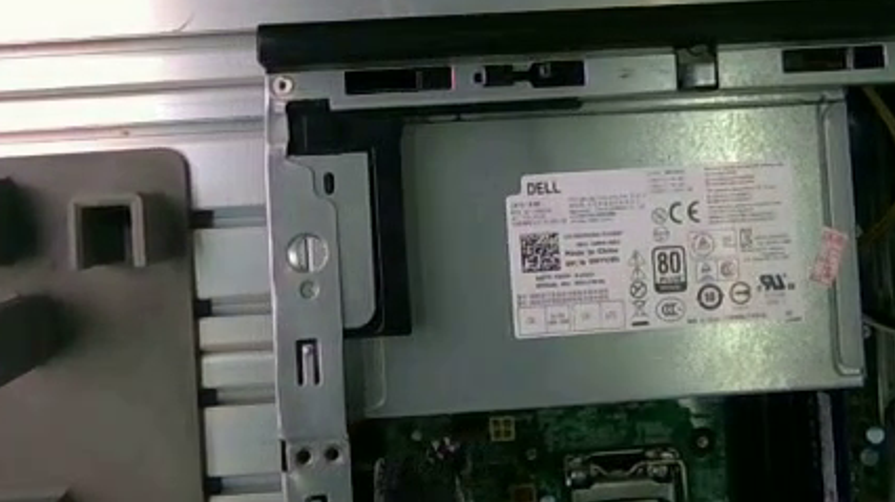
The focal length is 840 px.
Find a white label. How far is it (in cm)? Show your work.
Position in the image: (692, 244)
Edges: (509, 257), (794, 239)
Span in pixels = sqrt((794 - 509)^2 + (257 - 239)^2) = 286 px
True span ≈ 7.6 cm
Depth = focal length * true span / span in pixels = 840 * 7.6 / 286 = 22.3 cm
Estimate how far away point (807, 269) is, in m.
0.218
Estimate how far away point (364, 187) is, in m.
0.205
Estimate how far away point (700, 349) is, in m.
0.217
